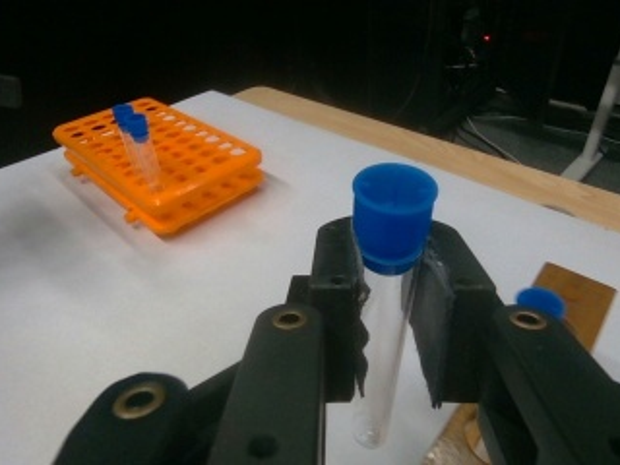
What's the camera depth reading for the blue cap at column 390, row 252? Use centimeters.
~7.0 centimeters
the depth at pixel column 18, row 24? Use centimeters.
~93.5 centimeters
From where the camera stands, is pixel column 51, row 310 or pixel column 208, row 204 closer?
pixel column 51, row 310
What's the depth to pixel column 138, row 340? Use centimeters.
~31.3 centimeters
Please determine whether pixel column 212, row 252 is closer to the camera than pixel column 276, row 132.
yes
what is distance of pixel column 37, row 225 to the camera
Use centimeters.
~43.9 centimeters
Can you measure pixel column 208, row 204 to pixel column 276, row 132? Use centimeters.
~19.2 centimeters
Please estimate how far pixel column 51, row 310 lies from pixel column 138, row 340. Use centimeters.
~8.6 centimeters
